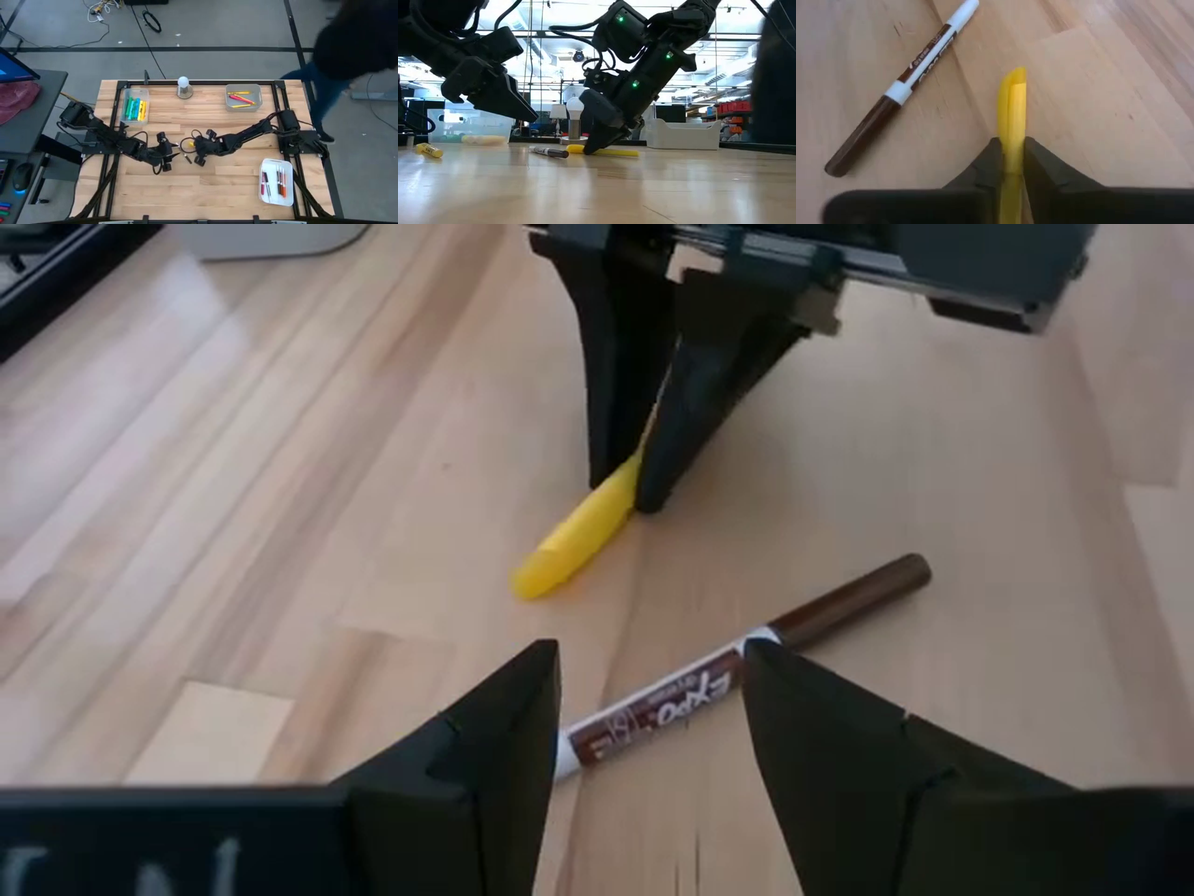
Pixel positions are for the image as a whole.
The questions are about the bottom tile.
How much should the hand move in the plane perpendicular to the gripper's axis to point right at the brown marker at (702,684) (inches)? No need to be exact.
Relative to where the gripper currently aims, the brown marker at (702,684) lies 1 inch to the right and 1 inch down.

how far is the hand from the yellow marker at (573,544) at the finger tips
[inches] No need to be exact.
Straight-line range from the fingertips to the yellow marker at (573,544): 3 inches.

What depth would a depth sensor at the camera report for the brown marker at (702,684) (inches)? No need to be exact.
Measured from the camera, the brown marker at (702,684) is 6 inches away.

